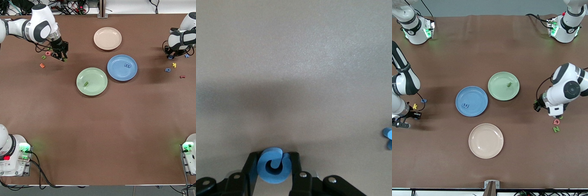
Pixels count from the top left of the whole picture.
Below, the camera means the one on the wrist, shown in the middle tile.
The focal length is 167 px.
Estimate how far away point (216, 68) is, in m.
0.144
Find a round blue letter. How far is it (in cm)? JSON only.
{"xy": [273, 166], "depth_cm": 14.7}
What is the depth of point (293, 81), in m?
0.145
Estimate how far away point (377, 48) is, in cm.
14.1
